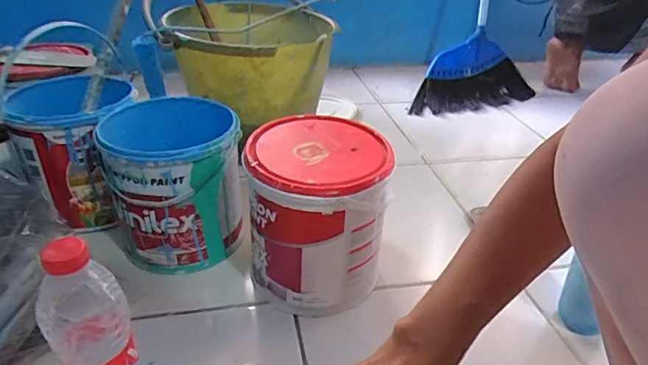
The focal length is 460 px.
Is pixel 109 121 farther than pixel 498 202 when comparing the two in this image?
Yes

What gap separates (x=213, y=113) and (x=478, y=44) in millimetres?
860

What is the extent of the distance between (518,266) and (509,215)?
39mm

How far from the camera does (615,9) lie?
1054mm

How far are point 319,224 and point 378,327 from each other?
18.1 centimetres

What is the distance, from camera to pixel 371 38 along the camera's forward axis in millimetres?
1312

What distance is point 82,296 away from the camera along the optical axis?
35.0cm

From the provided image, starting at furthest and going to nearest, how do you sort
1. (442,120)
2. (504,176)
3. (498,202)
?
1. (442,120)
2. (504,176)
3. (498,202)

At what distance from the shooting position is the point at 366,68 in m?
1.419

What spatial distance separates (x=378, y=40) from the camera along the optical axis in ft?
4.402

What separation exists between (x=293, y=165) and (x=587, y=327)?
0.415 metres

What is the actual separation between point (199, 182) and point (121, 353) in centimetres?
24.3

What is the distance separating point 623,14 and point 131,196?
3.641 feet

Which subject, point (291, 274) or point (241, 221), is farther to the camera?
point (241, 221)

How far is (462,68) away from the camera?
126.8 centimetres

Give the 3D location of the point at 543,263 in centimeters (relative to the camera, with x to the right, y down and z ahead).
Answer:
(17.1, 6.3, 36.1)

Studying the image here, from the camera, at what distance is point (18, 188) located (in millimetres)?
573

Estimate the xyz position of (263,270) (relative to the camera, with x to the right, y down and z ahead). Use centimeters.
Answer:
(-7.7, 11.1, 58.4)

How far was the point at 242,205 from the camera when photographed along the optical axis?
671 millimetres

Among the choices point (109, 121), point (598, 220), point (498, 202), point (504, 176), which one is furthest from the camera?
point (504, 176)

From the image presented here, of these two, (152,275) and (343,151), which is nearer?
(343,151)

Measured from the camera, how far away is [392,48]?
1423 millimetres

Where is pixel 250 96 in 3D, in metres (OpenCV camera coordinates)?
(-0.125, -0.146, 0.788)
